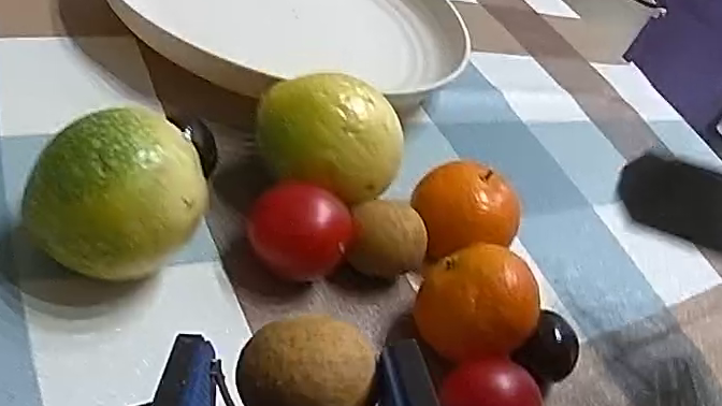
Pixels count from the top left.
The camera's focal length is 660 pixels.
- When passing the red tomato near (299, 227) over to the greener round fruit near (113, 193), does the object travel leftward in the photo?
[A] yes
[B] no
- [A]
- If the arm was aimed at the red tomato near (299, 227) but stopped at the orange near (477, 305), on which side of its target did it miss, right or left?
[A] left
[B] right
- [B]
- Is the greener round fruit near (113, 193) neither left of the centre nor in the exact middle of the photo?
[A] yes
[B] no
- [B]
